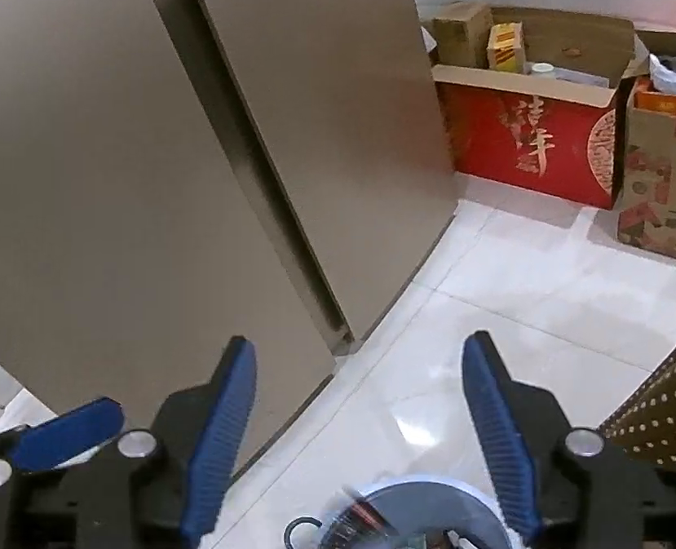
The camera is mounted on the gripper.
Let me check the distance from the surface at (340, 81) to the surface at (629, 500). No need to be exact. 79 cm
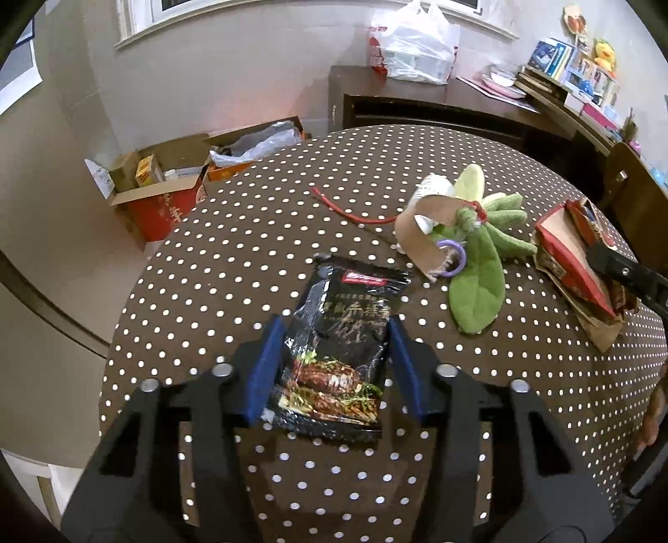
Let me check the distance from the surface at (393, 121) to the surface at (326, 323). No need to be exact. 58 cm
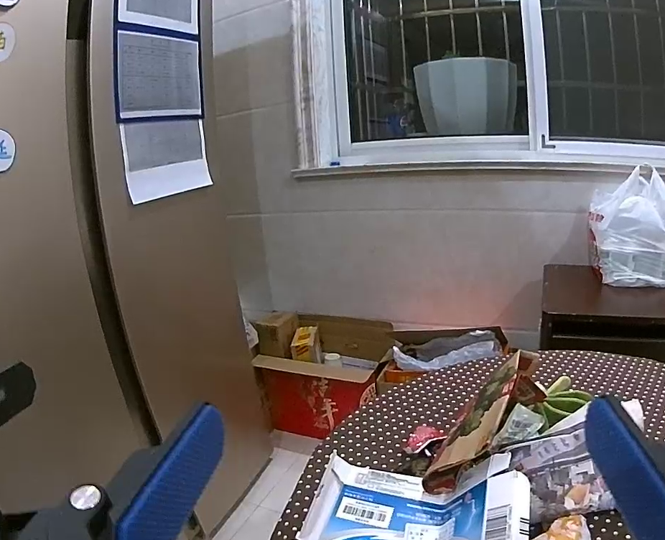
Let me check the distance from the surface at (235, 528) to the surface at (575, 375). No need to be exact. 111 cm
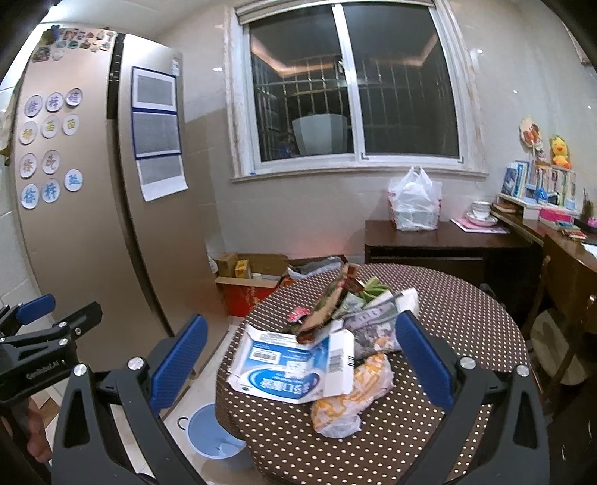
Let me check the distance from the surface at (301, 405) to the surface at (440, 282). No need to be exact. 43 cm
